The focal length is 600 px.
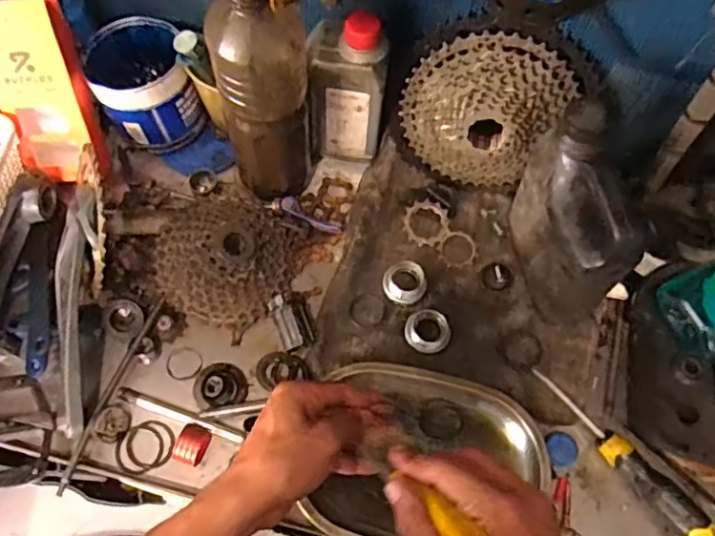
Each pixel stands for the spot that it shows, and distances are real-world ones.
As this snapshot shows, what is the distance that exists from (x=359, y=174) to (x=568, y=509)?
387mm

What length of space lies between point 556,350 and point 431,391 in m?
0.14

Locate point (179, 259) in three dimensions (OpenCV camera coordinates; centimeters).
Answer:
(-16.8, -0.8, 56.0)

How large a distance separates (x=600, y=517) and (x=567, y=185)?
29.5 centimetres

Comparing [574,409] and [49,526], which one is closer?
[574,409]

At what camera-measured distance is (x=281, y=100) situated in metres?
0.48

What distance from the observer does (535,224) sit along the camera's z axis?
1.751 feet

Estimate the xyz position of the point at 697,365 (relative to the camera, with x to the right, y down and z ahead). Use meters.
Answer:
(0.291, 0.084, 0.516)

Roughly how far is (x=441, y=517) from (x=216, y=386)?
26.3cm

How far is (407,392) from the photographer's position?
55.2cm

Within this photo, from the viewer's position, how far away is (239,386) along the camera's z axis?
0.56m

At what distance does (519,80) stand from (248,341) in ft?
1.14

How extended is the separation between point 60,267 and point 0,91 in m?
0.18

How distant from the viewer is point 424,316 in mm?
583

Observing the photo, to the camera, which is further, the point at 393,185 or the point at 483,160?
the point at 393,185

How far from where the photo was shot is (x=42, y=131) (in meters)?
0.60

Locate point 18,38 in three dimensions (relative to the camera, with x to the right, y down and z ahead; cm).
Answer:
(-30.1, -20.4, 52.5)

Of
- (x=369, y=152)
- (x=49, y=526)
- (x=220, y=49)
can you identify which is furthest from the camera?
(x=49, y=526)

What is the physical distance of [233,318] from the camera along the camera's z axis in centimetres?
57.2

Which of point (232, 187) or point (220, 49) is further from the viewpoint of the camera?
point (232, 187)

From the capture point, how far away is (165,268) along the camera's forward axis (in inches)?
22.15

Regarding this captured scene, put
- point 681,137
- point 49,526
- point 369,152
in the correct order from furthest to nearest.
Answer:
1. point 49,526
2. point 369,152
3. point 681,137

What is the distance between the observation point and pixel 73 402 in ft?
1.69
